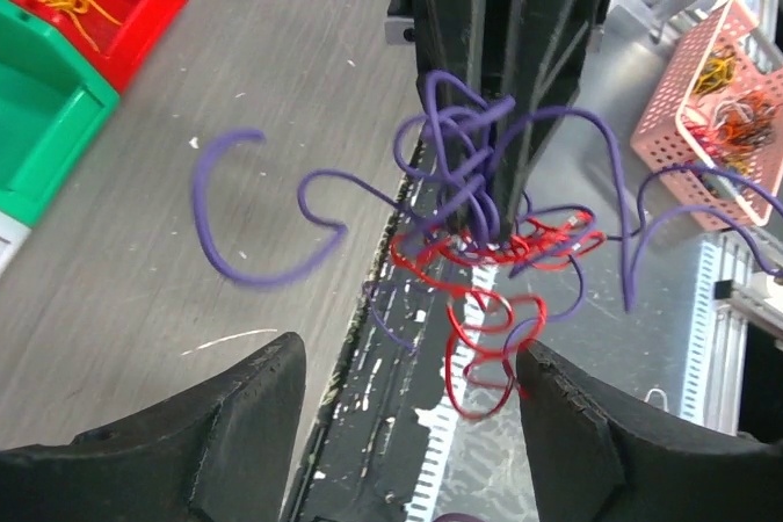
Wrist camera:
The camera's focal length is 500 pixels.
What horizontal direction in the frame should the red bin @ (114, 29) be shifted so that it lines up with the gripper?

Right.

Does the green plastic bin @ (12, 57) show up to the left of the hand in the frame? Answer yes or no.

Yes.

